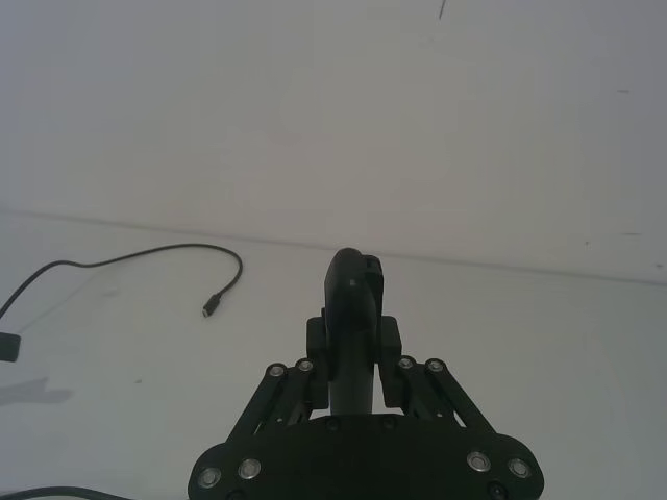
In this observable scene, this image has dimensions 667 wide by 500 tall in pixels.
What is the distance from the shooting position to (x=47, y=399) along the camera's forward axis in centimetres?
37.4

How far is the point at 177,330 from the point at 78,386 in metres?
0.11

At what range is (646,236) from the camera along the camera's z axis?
543mm

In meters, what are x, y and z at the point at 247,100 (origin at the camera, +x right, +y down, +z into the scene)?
(-0.122, -0.208, 0.567)

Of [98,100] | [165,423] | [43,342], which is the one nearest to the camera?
[165,423]

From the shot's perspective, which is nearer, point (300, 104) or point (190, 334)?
point (190, 334)

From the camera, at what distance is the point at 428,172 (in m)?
0.56

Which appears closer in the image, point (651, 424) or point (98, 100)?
point (651, 424)

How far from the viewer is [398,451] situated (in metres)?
0.10

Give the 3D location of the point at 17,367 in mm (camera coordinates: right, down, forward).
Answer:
(-316, 117, 403)

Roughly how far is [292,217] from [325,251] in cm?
7.8

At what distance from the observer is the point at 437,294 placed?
0.53m

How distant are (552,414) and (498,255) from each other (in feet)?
0.88

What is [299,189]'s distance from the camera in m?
0.62

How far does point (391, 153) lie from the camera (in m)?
0.56

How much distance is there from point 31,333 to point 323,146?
0.42 meters

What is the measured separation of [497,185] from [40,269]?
62.6 centimetres

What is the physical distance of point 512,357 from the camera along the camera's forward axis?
440 millimetres

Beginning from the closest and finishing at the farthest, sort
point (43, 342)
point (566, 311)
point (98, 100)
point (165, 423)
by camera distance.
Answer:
point (165, 423)
point (43, 342)
point (566, 311)
point (98, 100)

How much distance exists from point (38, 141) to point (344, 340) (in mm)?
754

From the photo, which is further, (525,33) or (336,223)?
(336,223)

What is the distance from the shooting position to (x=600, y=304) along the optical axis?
52.6 cm

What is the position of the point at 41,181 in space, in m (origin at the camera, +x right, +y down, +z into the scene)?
(-0.520, -0.121, 0.717)
